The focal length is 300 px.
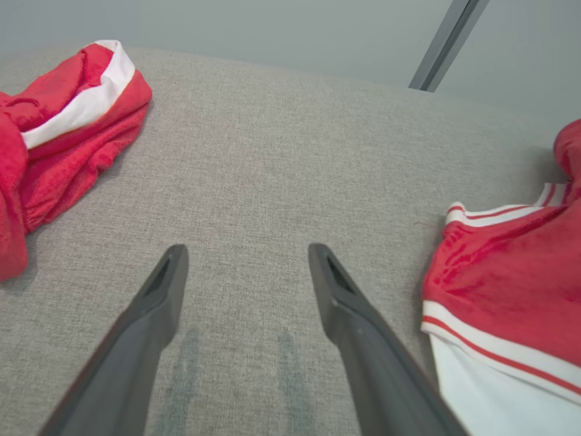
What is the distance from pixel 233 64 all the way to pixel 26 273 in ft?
1.02

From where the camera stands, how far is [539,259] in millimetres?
178

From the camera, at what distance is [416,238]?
21.3 centimetres

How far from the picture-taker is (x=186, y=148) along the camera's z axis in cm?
22.8

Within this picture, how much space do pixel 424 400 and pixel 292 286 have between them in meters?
0.12

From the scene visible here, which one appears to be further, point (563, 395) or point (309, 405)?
point (563, 395)

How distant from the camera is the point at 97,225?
17.2 centimetres

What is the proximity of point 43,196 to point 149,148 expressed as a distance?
8.3 centimetres

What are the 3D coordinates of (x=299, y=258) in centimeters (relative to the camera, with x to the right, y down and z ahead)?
(0.5, 2.4, 18.4)

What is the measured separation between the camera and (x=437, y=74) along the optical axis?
68.6 cm

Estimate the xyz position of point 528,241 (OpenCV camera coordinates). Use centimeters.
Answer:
(13.7, 1.4, 18.8)

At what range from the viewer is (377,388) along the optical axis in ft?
0.19

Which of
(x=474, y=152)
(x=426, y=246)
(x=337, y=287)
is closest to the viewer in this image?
(x=337, y=287)

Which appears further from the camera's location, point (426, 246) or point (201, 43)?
point (201, 43)

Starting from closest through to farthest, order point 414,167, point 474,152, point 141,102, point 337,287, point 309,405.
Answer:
point 337,287 < point 309,405 < point 141,102 < point 414,167 < point 474,152

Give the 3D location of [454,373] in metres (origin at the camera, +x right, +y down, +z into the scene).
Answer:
(0.082, 0.078, 0.156)

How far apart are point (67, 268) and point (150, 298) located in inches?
4.45

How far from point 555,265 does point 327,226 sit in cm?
12.5

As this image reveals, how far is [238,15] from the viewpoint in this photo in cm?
57.3

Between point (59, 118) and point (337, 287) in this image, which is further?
point (59, 118)

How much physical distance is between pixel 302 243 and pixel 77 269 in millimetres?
130

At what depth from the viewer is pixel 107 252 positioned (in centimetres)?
16.2

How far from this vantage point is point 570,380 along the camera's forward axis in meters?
0.16
